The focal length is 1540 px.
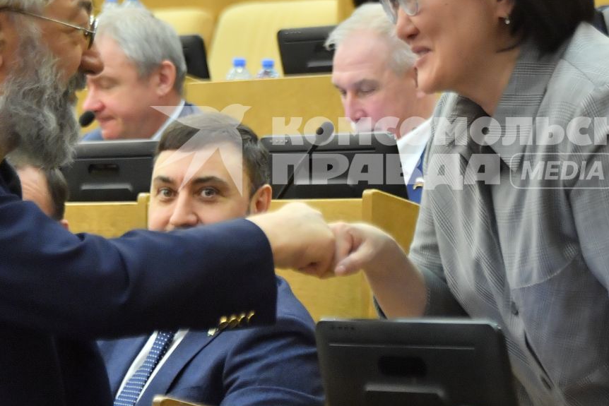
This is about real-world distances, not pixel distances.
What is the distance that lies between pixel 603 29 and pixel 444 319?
2271 mm

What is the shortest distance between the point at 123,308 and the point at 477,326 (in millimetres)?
354

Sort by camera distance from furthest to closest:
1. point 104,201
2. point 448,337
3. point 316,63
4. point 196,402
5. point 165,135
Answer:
point 316,63, point 104,201, point 165,135, point 196,402, point 448,337

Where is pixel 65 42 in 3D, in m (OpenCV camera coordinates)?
(-0.25, -0.17, 1.61)

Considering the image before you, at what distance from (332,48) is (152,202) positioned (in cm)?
169

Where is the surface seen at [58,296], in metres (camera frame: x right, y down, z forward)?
(-0.23, 0.09, 1.45)

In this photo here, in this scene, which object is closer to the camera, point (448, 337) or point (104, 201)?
point (448, 337)

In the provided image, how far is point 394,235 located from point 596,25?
801 mm

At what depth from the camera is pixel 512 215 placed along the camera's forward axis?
1.74 metres

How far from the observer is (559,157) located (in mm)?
1660

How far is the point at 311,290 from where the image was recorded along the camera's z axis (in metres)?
2.64

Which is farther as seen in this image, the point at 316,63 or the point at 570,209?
the point at 316,63

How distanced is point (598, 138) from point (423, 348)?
291mm

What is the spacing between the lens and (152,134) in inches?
152

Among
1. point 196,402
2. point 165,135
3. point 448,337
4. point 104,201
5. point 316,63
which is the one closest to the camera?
point 448,337

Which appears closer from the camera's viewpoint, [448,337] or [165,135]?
[448,337]

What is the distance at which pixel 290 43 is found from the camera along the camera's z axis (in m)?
4.20

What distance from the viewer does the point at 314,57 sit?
4155 mm

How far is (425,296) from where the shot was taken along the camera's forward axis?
188 cm

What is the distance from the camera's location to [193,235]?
153cm

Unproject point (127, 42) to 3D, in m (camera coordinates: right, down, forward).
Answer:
(-0.43, -0.39, 3.77)

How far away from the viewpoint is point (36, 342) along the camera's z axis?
5.13ft

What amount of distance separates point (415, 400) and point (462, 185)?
324mm
